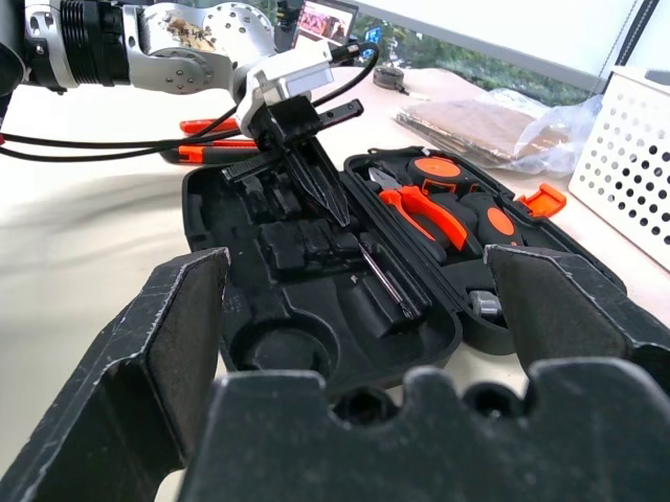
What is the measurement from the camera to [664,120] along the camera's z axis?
377 millimetres

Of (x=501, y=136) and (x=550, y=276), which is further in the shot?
(x=501, y=136)

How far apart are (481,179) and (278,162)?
8.22 inches

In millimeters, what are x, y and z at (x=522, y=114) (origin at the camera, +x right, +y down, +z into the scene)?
(295, -206, 626)

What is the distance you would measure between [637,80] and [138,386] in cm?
50.5

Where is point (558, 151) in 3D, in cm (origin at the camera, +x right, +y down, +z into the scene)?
(27.6, -11.8, 49.4)

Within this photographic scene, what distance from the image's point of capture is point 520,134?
1.794 ft

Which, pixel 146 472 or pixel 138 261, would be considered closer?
pixel 146 472

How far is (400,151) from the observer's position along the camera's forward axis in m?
0.433

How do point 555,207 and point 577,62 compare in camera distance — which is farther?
point 577,62

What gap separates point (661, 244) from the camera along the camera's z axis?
378 millimetres

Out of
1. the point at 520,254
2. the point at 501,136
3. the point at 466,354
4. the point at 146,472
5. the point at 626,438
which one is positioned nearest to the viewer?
the point at 626,438

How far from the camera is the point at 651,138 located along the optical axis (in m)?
0.384

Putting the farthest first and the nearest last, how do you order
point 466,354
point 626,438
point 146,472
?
1. point 466,354
2. point 146,472
3. point 626,438

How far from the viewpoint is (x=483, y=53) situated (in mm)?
825

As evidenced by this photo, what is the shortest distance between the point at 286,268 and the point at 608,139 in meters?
0.374

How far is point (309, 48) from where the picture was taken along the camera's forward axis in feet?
0.877

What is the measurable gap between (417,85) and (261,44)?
580mm

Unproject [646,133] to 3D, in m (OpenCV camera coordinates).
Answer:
(0.302, -0.110, 0.389)

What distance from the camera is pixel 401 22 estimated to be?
0.958 metres

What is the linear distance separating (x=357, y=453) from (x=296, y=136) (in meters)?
0.287

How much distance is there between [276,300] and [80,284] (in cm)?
13.6

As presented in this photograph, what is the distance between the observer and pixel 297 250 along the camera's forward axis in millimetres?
301
